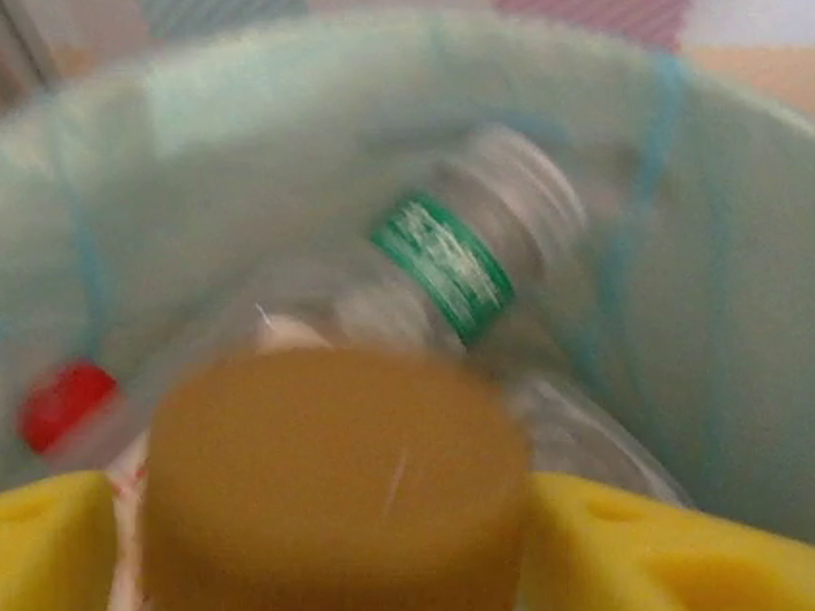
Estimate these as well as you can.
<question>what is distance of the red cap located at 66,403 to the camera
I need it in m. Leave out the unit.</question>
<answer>0.221</answer>
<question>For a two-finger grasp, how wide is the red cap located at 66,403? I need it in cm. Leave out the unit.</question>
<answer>1.8</answer>
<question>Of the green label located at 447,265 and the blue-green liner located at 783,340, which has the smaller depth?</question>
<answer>blue-green liner</answer>
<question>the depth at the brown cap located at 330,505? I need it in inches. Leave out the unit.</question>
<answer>3.1</answer>
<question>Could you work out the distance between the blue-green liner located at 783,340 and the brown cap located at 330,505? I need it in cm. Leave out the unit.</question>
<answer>14.2</answer>
